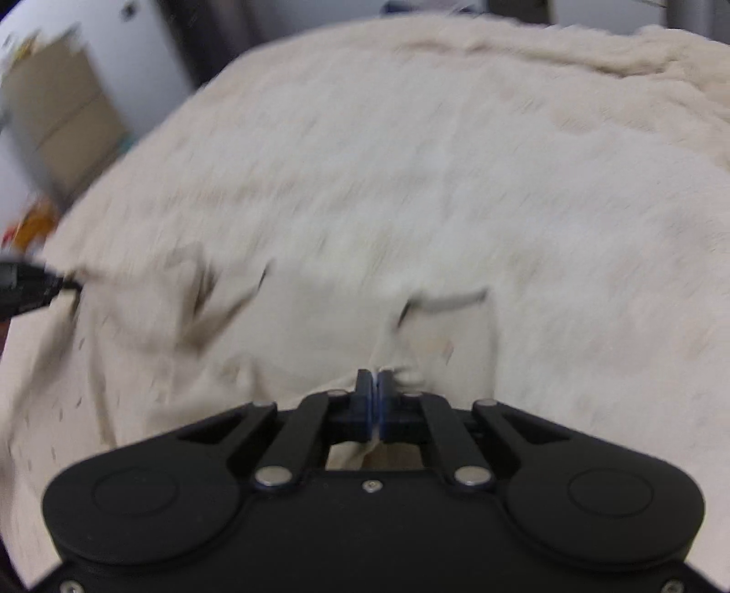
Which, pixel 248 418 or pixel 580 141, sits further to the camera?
pixel 580 141

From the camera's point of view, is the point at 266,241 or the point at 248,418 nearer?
the point at 248,418

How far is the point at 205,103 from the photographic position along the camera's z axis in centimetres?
71.5

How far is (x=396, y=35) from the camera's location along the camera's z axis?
70.0 centimetres

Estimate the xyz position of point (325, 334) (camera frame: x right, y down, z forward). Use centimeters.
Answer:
(-3.0, 2.0, 20.7)

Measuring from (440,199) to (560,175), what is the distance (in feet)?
0.424

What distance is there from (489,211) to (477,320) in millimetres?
113

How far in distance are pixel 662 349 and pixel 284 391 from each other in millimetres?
250

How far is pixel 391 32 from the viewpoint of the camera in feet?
2.340

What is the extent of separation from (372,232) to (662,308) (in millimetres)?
248

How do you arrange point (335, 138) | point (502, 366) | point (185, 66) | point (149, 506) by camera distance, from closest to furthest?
point (149, 506)
point (502, 366)
point (335, 138)
point (185, 66)

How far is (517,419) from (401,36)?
95.0 centimetres

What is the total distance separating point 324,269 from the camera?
271 millimetres

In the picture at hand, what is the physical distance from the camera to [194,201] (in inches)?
15.44

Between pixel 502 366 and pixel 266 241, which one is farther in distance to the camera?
pixel 266 241

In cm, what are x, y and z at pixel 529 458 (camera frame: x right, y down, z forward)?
(3.3, 3.3, 6.1)

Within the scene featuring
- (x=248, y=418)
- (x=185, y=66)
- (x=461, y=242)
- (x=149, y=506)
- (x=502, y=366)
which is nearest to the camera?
(x=149, y=506)

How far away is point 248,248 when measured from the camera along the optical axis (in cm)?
30.8

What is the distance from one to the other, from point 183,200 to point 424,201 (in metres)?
0.333

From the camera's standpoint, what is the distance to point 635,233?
0.227m

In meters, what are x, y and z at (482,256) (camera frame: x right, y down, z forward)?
(0.083, -0.035, 0.251)

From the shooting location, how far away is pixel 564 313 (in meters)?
0.206

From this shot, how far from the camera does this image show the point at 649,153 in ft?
0.932
